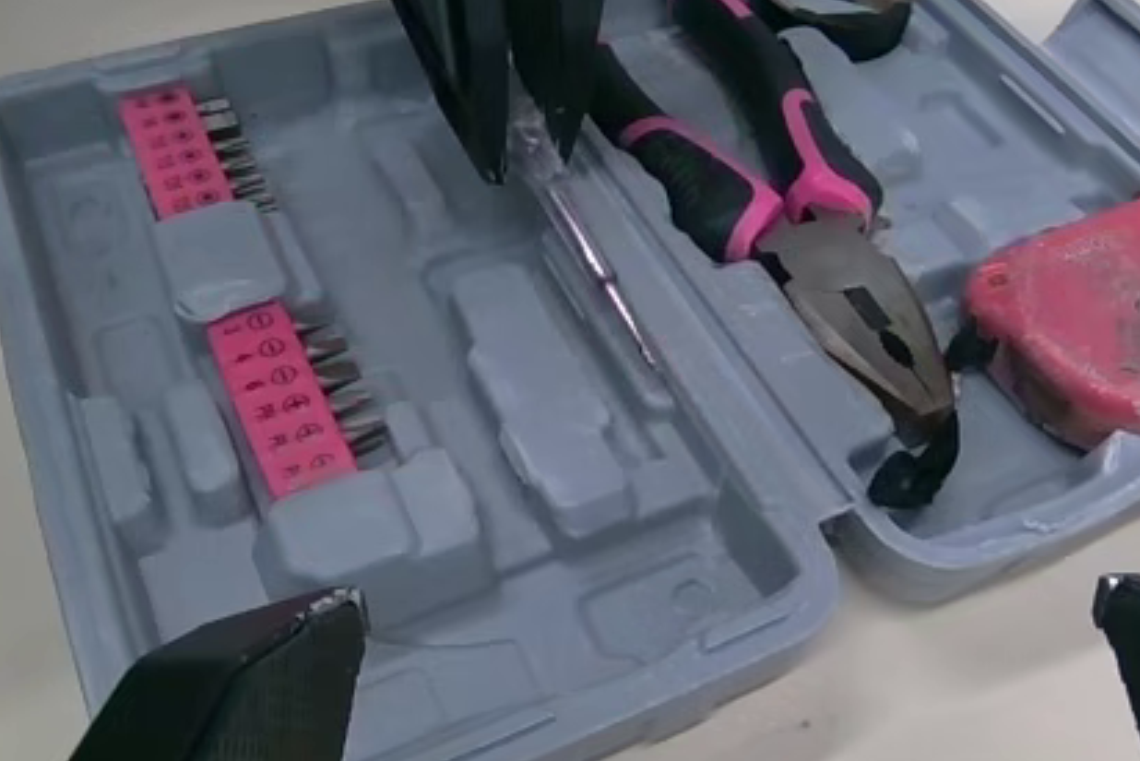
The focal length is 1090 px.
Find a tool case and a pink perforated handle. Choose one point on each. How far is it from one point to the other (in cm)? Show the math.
Tool case: pixel (596, 538), depth ≈ 19.2 cm
Pink perforated handle: pixel (294, 435), depth ≈ 19.5 cm
Offset across the image ≈ 5.7 cm
Depth offset = 19.5 − 19.2 = 0.3 cm
Distance = √(offset across the image² + depth offset²) = √(5.7² + 0.3²) = 5.7 cm
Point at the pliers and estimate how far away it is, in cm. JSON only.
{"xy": [803, 219], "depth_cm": 24.1}
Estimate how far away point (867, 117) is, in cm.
26.1
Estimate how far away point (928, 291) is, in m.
0.235
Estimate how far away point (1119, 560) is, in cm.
21.0
